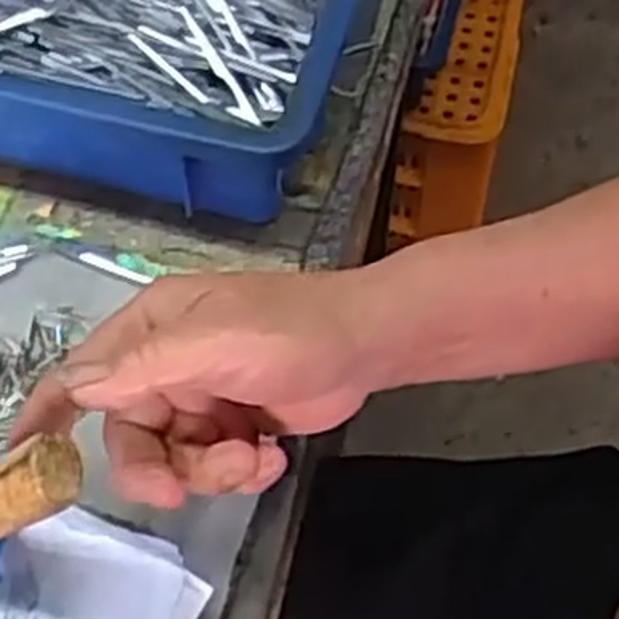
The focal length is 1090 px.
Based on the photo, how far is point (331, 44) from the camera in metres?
0.502

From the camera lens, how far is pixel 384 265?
0.376 metres

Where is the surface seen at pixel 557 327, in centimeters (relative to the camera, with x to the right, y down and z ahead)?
(8.5, 0.5, 39.1)

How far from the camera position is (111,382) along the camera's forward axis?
34.6cm

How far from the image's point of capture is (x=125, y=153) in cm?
52.2

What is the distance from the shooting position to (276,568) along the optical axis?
0.448 metres

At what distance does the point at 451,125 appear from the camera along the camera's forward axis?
0.917 m

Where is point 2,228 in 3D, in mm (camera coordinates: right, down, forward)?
(-150, -39, 521)

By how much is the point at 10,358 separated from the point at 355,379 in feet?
0.612

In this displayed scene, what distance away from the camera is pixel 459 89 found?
3.076 ft

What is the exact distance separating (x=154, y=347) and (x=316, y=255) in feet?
0.550

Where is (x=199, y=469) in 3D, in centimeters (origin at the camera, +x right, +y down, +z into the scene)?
(-3.7, 5.3, 37.2)

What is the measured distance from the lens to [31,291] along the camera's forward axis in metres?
0.503

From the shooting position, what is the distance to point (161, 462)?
1.246ft

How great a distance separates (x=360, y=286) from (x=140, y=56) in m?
0.224

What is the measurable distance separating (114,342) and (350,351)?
0.077 metres
